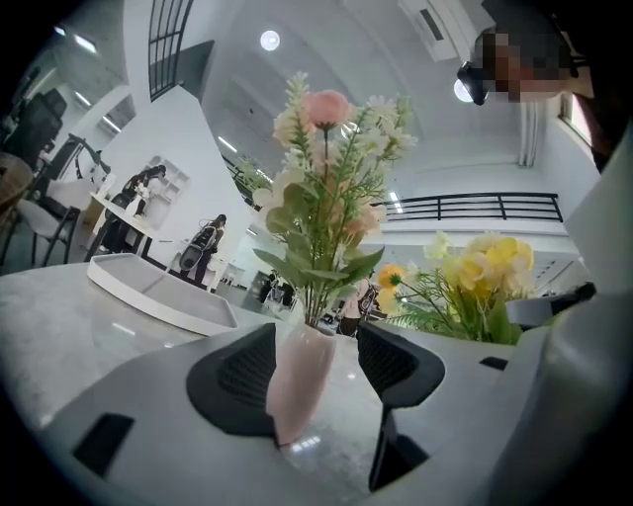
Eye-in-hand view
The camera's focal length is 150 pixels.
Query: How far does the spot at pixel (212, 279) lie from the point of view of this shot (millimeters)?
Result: About 2586 millimeters from the camera.
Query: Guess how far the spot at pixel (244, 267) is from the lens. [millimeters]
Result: Estimated at 4813 millimeters.
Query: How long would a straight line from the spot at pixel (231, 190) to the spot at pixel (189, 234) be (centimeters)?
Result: About 132.8 centimeters, straight-line.
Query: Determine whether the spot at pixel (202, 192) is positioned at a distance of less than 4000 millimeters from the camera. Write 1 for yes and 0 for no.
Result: 1
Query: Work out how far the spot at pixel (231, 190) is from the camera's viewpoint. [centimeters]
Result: 293.7 centimeters from the camera.
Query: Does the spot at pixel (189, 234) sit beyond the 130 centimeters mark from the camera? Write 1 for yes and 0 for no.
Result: 1
